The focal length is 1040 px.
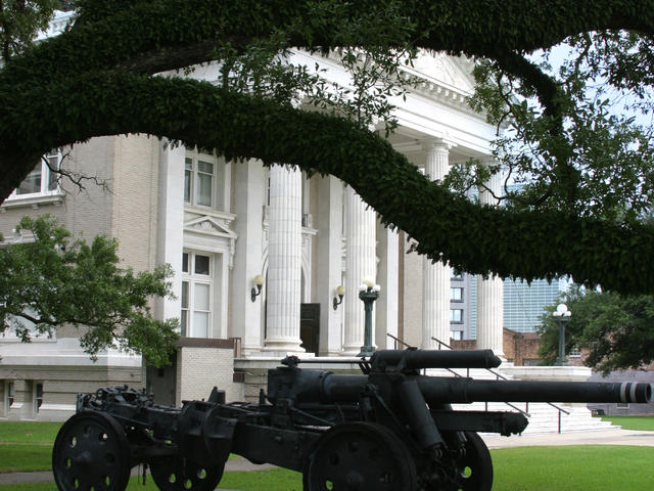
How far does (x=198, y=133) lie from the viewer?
12344 mm

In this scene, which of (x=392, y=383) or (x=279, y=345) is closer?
(x=392, y=383)

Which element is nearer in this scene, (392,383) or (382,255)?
(392,383)

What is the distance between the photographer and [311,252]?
3997cm

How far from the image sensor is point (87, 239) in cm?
3186

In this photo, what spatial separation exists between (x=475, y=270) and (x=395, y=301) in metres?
31.3

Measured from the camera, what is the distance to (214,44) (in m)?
12.9

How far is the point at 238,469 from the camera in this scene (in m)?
17.0

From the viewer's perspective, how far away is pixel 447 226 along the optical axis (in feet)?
38.8

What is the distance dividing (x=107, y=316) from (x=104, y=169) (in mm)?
12105

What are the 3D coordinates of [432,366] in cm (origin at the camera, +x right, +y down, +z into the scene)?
(101, 116, 989)

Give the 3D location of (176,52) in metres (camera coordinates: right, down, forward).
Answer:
(-1.87, -2.39, 12.88)

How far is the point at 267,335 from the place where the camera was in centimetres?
3378

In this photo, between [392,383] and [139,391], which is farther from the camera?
[139,391]

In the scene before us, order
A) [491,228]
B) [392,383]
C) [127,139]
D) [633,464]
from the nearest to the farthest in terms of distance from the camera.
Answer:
[392,383]
[491,228]
[633,464]
[127,139]

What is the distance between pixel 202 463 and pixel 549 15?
7.08 metres

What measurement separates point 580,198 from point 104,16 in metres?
6.36

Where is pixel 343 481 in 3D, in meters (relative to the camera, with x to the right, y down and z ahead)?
(0.16, 2.18, 9.59)

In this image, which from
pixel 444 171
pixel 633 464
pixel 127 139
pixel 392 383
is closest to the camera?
pixel 392 383

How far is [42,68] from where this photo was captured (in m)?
12.5

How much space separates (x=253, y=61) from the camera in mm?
12453

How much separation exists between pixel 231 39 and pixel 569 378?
27.6m

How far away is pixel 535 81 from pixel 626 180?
333 cm
